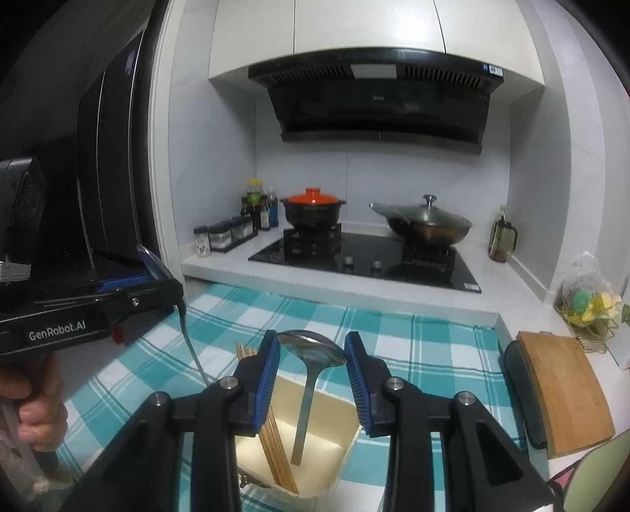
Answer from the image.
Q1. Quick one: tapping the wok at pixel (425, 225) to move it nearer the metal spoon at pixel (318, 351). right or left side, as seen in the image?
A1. Right.

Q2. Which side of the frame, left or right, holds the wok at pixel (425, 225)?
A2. Right.

